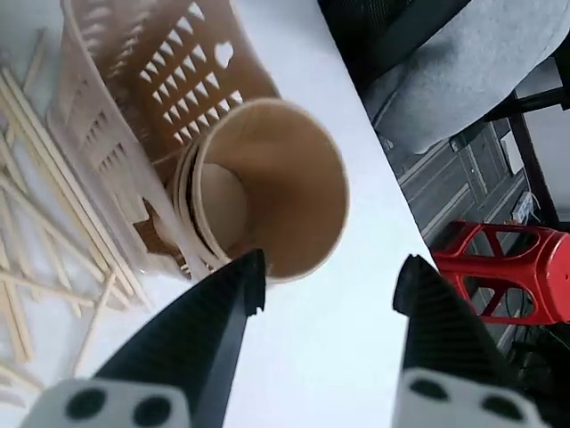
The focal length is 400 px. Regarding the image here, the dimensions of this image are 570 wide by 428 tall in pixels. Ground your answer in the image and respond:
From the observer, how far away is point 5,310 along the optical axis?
26.2 cm

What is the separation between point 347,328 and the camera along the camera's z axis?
1.399 ft

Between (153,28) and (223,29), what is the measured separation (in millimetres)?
52

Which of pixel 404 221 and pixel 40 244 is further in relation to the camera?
pixel 404 221

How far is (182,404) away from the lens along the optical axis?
2.91 inches

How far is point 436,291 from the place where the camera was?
111mm

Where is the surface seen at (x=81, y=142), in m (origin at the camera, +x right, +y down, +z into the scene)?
(-0.125, -0.042, 0.237)

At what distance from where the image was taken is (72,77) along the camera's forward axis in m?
0.182

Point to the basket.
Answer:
[161, 53]

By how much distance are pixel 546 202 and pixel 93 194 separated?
105.82 inches

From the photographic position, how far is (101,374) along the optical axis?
3.16 inches

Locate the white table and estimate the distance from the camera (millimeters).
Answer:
(312,358), 398 millimeters

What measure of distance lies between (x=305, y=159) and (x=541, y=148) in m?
2.513

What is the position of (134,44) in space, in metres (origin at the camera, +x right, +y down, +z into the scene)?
(-0.095, -0.101, 0.240)

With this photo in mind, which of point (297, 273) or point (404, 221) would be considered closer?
point (297, 273)

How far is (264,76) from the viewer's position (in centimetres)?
20.7

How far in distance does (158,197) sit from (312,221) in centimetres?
7.4

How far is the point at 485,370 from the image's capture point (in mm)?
83

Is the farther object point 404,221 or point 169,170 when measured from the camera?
point 404,221
